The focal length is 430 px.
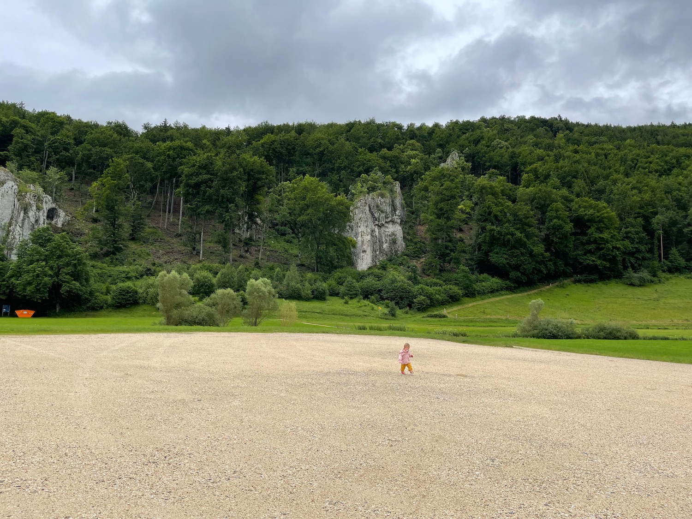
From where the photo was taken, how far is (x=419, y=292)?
61656mm

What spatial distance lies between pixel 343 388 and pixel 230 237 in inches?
2224

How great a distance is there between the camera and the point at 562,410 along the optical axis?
13703mm

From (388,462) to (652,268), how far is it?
88696mm

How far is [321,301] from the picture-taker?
58281 mm

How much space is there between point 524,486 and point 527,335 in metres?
31.9

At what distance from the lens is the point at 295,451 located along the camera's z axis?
9438 mm

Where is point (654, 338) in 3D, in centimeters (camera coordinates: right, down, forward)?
(2626, 671, 3625)

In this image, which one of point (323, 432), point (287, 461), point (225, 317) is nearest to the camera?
point (287, 461)

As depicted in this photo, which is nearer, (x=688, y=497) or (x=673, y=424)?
(x=688, y=497)

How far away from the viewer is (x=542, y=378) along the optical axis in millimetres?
18500

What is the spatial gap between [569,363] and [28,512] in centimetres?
2386

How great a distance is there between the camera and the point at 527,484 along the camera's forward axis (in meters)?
8.36

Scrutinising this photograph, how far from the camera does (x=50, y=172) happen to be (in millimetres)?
67125

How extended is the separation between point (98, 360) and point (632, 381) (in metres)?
23.3

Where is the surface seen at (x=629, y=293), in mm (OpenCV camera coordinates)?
(46461, 5519, 69875)

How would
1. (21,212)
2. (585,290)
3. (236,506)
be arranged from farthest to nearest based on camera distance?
(585,290) > (21,212) > (236,506)

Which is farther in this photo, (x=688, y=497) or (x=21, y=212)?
(x=21, y=212)

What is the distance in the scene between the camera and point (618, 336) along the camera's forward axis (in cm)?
3619

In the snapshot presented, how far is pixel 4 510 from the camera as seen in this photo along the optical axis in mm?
6648

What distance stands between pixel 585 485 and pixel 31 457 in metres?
11.0

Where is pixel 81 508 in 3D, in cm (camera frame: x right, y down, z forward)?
(-417, 393, 674)

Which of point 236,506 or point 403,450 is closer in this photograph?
point 236,506
